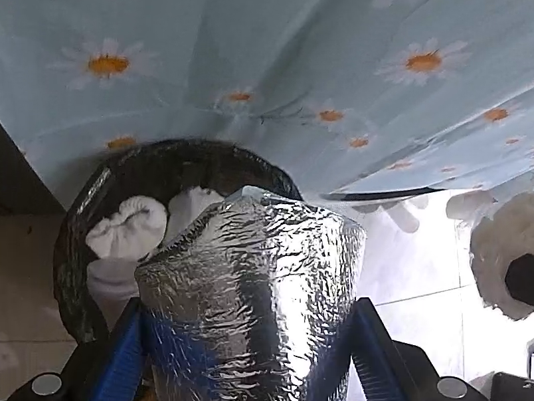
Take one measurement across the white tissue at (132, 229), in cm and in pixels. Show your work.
Real size ≈ 8.6 cm
Edges: (100, 257), (162, 205)
Apparent size = sqrt((162 - 100)^2 + (257 - 205)^2) = 81 px
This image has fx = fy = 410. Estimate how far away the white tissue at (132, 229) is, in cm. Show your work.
Distance = focal length * real size / apparent size = 410 * 8.6 / 81 = 43.5 cm
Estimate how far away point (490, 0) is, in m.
0.15
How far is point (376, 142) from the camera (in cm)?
37.5
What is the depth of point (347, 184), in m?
0.54
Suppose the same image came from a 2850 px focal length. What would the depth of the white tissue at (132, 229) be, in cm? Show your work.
Distance = focal length * real size / apparent size = 2850 * 8.6 / 81 = 302.6 cm
